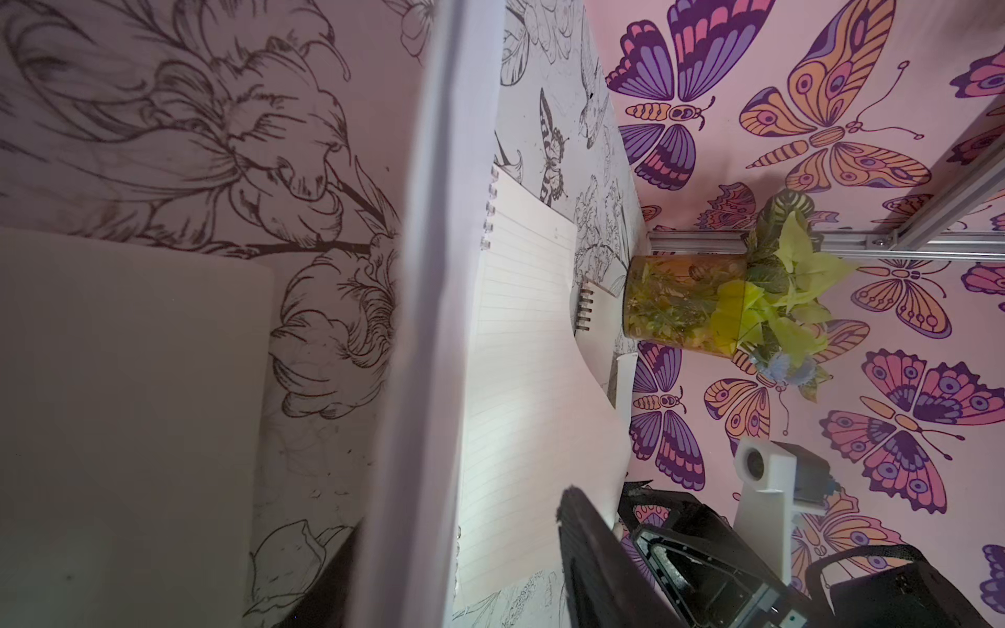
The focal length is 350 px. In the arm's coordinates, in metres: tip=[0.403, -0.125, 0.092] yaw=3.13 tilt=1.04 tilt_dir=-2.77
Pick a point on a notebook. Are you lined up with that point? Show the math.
Notebook: pixel (591, 310)
Spot straight below the gripper: (315, 431)
Offset right in the picture ≈ 0.351 m
Offset up in the picture ≈ 0.000 m
Picture right, in the arm's axes = (cos(yaw), sin(yaw)) = (cos(3.13), sin(3.13)) = (-1.000, 0.012)
Picture up, in the arm's axes = (-sin(yaw), cos(yaw)) = (-0.012, -1.000)
Move = offset right × picture right + offset up × picture up = 0.351 × (-1.000, 0.012) + 0.000 × (-0.012, -1.000) = (-0.351, 0.004) m
Target = tip + move = (0.403, -0.125) + (-0.351, 0.004) = (0.052, -0.121) m
Distance to move = √((-0.351)² + 0.004²) = 0.351 m
Lined up (within 0.02 m)? 0.351 ≥ 0.02, so no
